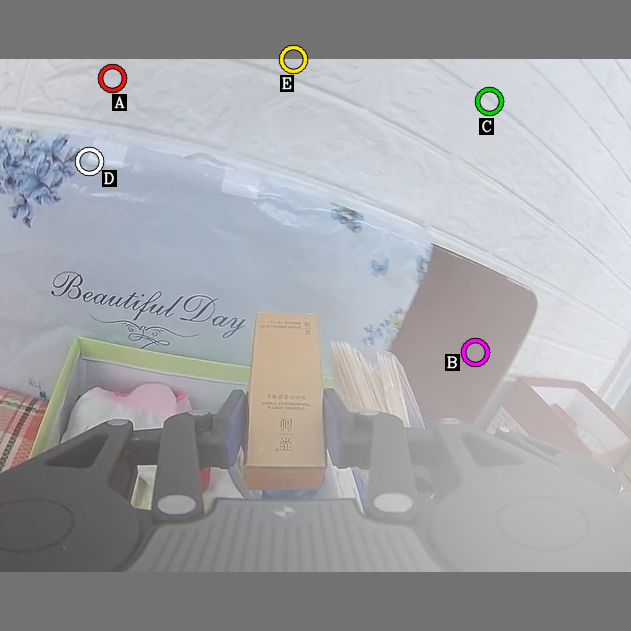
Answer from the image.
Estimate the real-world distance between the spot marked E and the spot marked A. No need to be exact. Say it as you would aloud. one hundred forty-six millimetres
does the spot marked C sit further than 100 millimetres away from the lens yes
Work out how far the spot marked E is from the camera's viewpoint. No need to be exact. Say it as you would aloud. two hundred forty-three millimetres
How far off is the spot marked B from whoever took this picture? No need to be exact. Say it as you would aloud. four hundred eighteen millimetres
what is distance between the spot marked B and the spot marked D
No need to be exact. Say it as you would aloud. four hundred forty-four millimetres
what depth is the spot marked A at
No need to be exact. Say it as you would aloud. two hundred ten millimetres
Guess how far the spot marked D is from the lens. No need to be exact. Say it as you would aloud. two hundred eighteen millimetres
